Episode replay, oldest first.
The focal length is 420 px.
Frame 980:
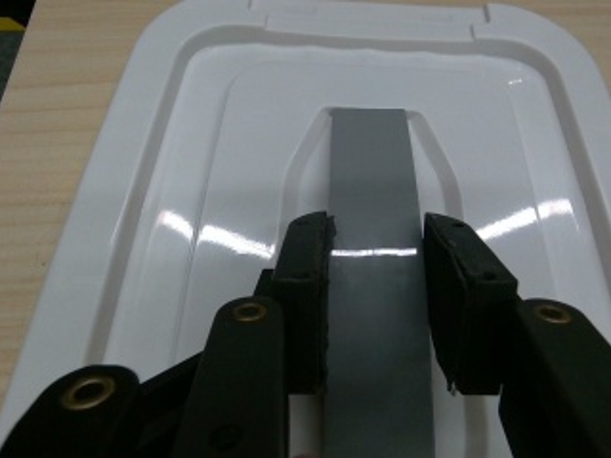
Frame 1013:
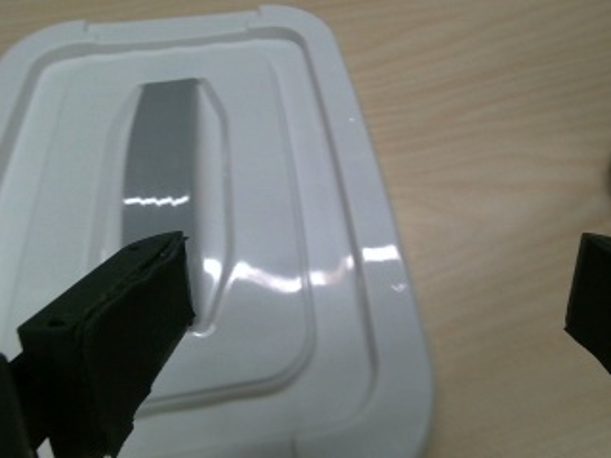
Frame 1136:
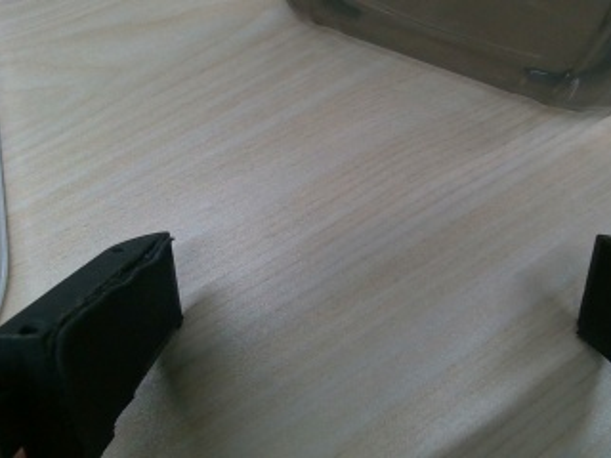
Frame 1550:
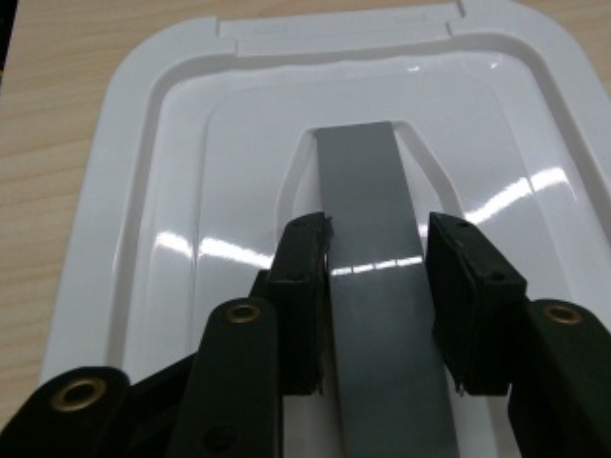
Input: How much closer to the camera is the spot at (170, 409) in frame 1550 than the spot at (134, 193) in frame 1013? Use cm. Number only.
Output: 10.0
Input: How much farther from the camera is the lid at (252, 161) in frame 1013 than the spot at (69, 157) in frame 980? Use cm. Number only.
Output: 4.6
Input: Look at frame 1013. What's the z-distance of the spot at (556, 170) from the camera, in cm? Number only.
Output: 18.1
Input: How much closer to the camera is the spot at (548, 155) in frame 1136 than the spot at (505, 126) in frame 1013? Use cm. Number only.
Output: 8.2
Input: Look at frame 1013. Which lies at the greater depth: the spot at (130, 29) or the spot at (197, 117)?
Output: spot at (130, 29)
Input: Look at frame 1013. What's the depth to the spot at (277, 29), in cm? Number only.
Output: 23.0
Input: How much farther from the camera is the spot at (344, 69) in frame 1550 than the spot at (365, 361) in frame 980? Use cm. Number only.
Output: 7.3
